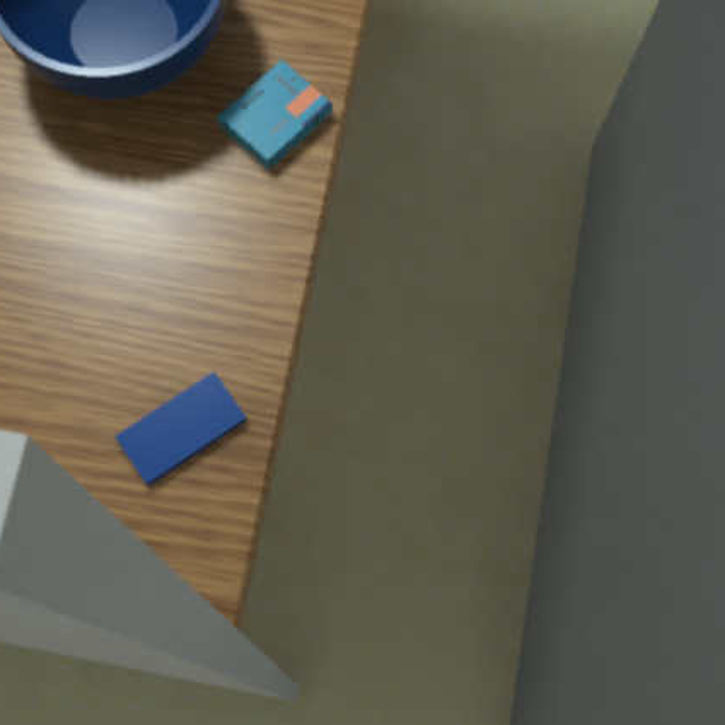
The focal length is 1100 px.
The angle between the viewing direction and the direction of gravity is 18 degrees.
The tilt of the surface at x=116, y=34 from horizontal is 0 degrees.
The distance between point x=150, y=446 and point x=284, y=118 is 8.1 inches.
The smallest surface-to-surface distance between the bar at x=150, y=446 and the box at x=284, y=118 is 5.0 inches.
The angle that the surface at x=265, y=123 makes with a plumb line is 90 degrees.
